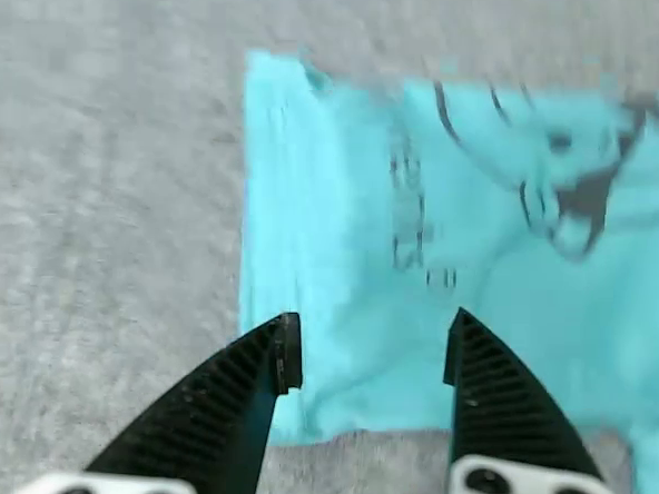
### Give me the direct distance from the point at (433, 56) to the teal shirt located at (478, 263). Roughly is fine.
around 0.09 m

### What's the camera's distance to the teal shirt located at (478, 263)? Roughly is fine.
around 0.20 m

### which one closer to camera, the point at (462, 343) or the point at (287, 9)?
the point at (462, 343)

